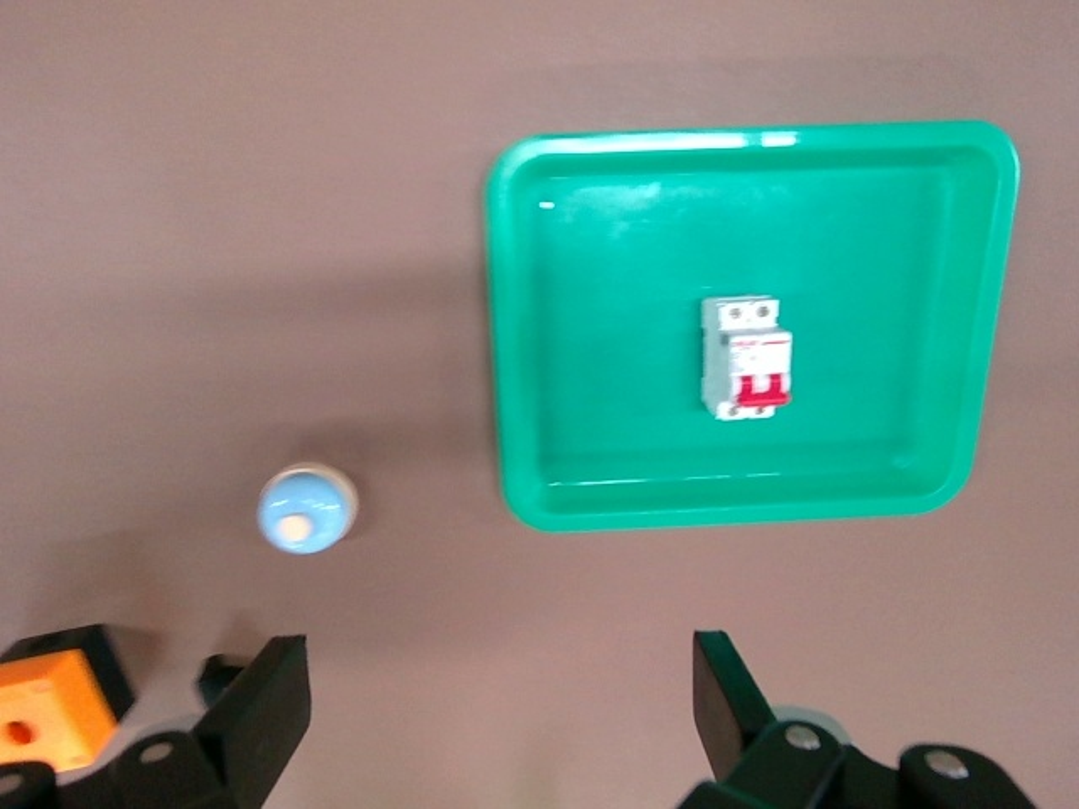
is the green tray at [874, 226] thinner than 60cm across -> yes
